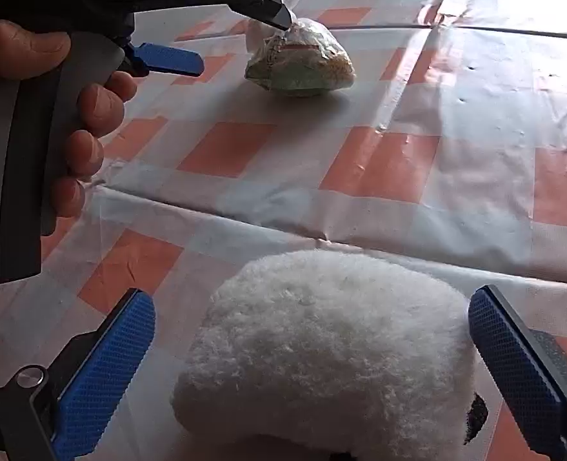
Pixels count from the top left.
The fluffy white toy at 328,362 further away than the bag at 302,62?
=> no
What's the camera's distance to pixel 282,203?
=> about 0.215 metres
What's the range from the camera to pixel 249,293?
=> about 0.127 metres
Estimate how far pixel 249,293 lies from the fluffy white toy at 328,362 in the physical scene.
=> about 0.037 metres
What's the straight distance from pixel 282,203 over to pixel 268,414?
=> about 0.129 metres
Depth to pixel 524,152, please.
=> about 0.184 metres
